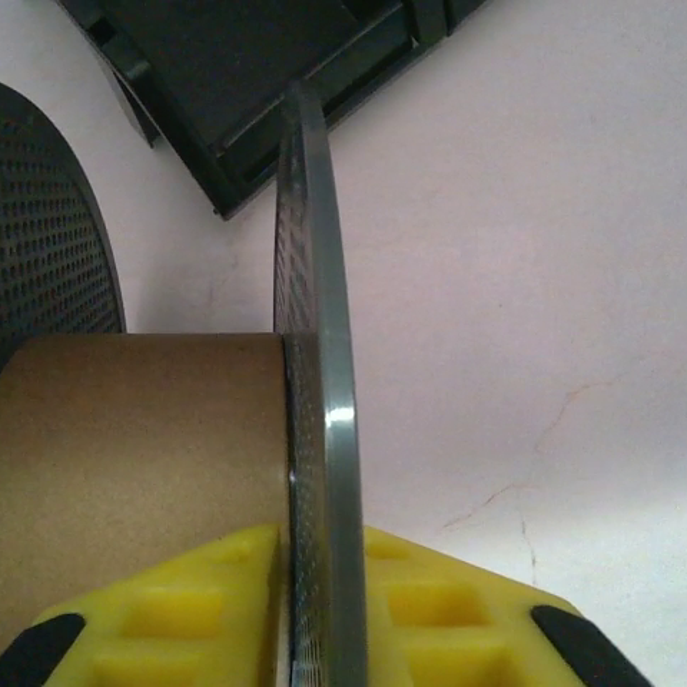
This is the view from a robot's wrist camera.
Could you work out the full three-part move from my fingertips to the black tray @ [255, 73]?
2.2cm left, 7.2cm up, 20.6cm forward
how much further forward from the jaw tips to the spool @ [126, 458]
1.4cm
The spool @ [126, 458], relative to the gripper: left side or right side?
left
